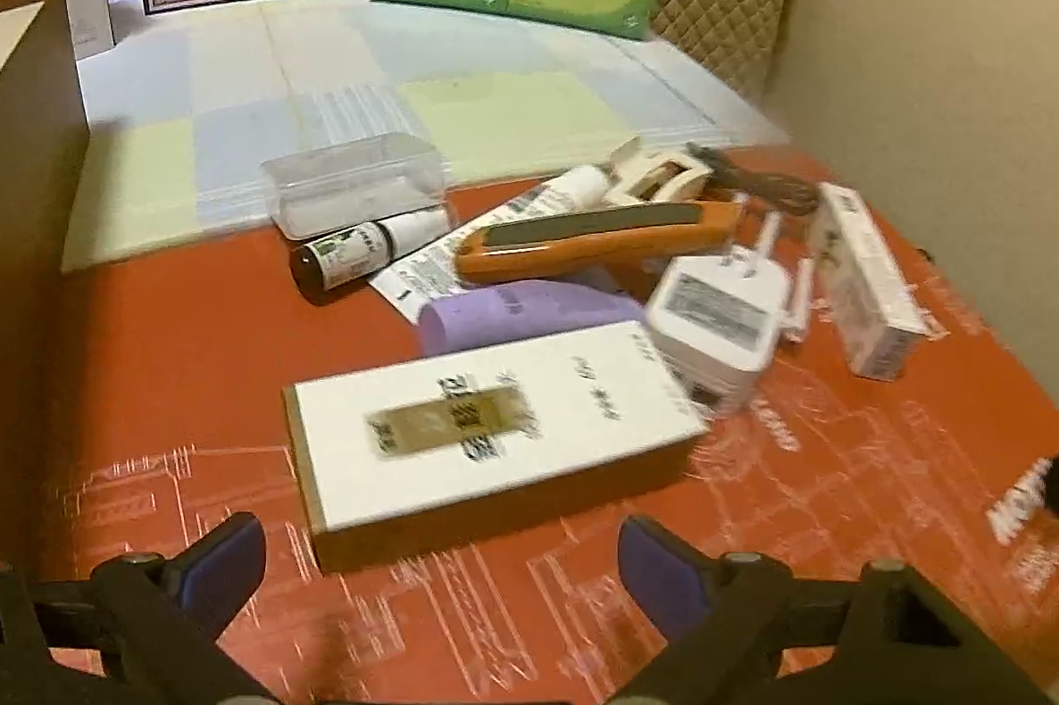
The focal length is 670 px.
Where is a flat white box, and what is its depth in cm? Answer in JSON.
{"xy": [496, 429], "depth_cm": 22.3}
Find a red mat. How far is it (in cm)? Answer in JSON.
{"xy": [175, 349], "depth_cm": 28.4}
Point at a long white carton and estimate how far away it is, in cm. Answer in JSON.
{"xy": [862, 277], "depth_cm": 29.9}
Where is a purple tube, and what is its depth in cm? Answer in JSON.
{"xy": [513, 313], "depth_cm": 27.8}
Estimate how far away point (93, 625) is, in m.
0.083
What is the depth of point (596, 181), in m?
0.349
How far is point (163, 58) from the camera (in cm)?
47.9
